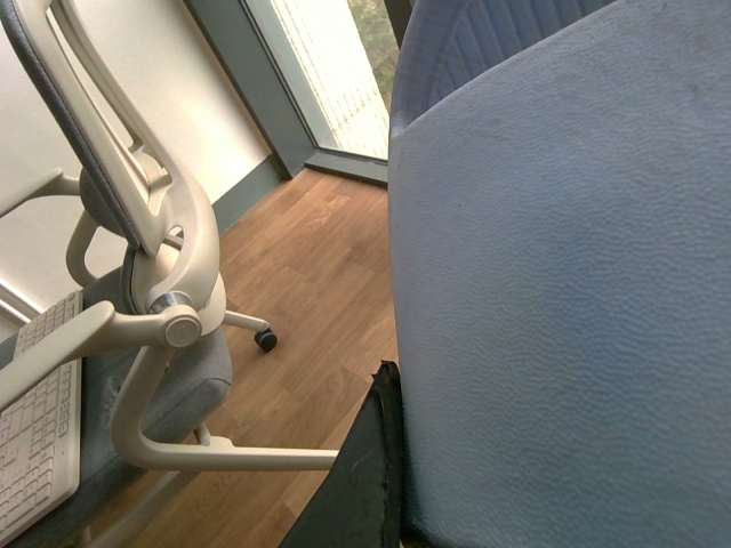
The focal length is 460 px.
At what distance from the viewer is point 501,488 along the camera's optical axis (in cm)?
6.5

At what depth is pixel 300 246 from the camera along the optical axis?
1405 millimetres

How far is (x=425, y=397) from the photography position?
0.251 ft

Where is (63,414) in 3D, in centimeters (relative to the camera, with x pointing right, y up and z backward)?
(-38.4, -17.2, -57.5)

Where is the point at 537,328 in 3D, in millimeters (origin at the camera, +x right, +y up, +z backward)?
(24, -7, -64)

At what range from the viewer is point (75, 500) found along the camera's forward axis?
508 millimetres

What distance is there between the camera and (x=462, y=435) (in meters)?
0.071

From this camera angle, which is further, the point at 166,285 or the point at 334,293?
the point at 334,293

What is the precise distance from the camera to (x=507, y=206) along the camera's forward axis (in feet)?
0.212

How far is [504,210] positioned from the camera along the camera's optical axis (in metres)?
0.065

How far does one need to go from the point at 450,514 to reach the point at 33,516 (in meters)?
0.592

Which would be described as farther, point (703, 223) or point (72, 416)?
point (72, 416)

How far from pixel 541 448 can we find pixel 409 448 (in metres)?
0.023

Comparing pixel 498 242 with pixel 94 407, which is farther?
pixel 94 407

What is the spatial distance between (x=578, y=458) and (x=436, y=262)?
34mm

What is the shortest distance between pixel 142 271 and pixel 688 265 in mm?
511

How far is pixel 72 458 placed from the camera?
0.520 meters
